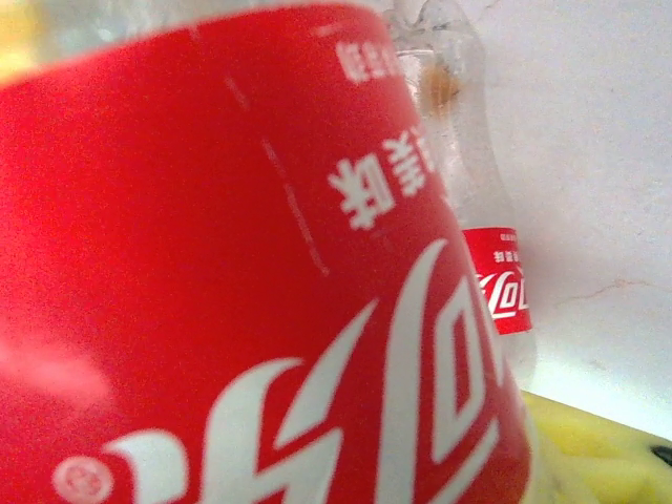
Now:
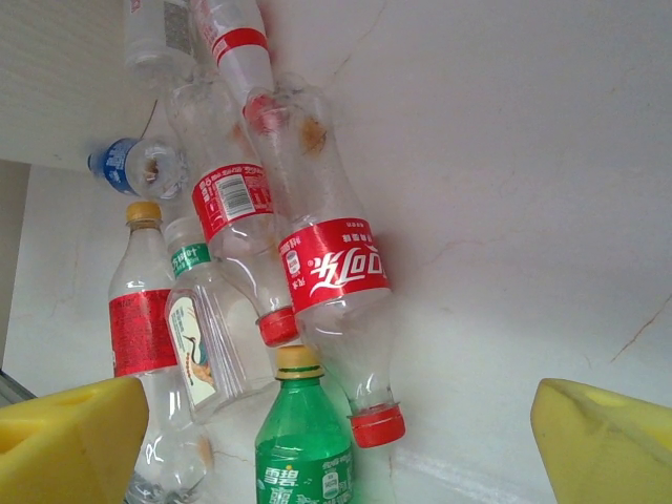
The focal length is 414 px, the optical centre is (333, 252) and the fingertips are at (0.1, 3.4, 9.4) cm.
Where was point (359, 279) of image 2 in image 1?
[508, 318]
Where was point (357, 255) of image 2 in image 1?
[509, 283]
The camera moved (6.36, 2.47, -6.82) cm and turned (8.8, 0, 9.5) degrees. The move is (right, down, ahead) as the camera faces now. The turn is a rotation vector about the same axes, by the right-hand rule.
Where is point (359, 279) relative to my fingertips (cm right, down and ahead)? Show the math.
Same point in image 1: (508, 318)
Lens distortion: small
Without the rotation = (508, 318) rotated by (-8.8, 0, -9.5) degrees = (528, 354)
Parallax in x = 528 - 359 = 169 px
Pixels from centre = 528 - 333 = 195 px
Depth = (focal length · move right - pixels from centre · move ahead) / parallax = (414 · 6.36 - 195 · (-6.82)) / 169 = (2633.04 - (-1329.9)) / 169 = 3962.94 / 169 = 23.4 cm
Right of the camera = (x - centre x) · depth / focal length = (359 - 333) · 23.4 / 414 = 1.5 cm
Down from the camera = (y - centre y) · depth / focal length = (279 - 252) · 23.4 / 414 = 1.5 cm
From the fingertips = (right, down, depth) - fingertips = (1.5, 1.5, 23.4) - (0.1, 3.4, 9.4) = (1.4, -1.9, 14.0) cm
Between the fingers? no
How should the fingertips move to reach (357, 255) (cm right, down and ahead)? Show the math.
Same point in image 1: (509, 283)
Lens distortion: small
Without the rotation = (509, 283) rotated by (-8.8, 0, -9.5) degrees = (520, 317)
Parallax in x = 520 - 357 = 163 px
Pixels from centre = 520 - 333 = 187 px
Depth = (focal length · move right - pixels from centre · move ahead) / parallax = (414 · 6.36 - 187 · (-6.82)) / 163 = (2633.04 - (-1275.34)) / 163 = 3908.38 / 163 = 24.0 cm
Right of the camera = (x - centre x) · depth / focal length = (357 - 333) · 24.0 / 414 = 1.4 cm
Down from the camera = (y - centre y) · depth / focal length = (255 - 252) · 24.0 / 414 = 0.2 cm
From the fingertips = (right, down, depth) - fingertips = (1.4, 0.2, 24.0) - (0.1, 3.4, 9.4) = (1.3, -3.2, 14.6) cm
Between the fingers? no
